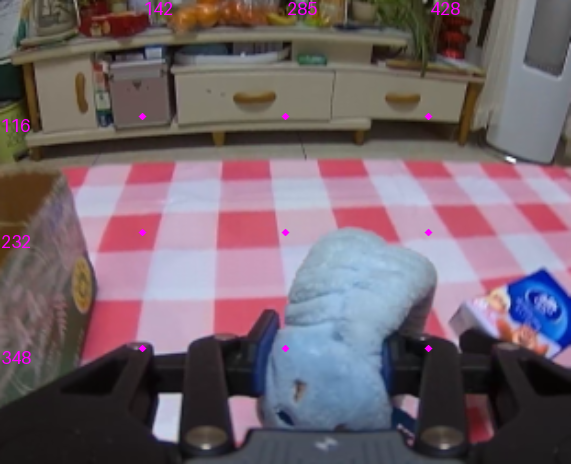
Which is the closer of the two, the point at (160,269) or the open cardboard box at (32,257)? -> the open cardboard box at (32,257)
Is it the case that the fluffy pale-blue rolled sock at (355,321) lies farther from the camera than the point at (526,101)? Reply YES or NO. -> NO
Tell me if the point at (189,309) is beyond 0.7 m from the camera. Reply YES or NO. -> NO
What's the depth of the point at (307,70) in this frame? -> ~1.222 m
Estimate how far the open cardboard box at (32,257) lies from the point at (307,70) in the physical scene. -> ~1.193 m
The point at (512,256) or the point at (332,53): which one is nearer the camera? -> the point at (512,256)
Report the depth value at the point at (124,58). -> ~1.136 m
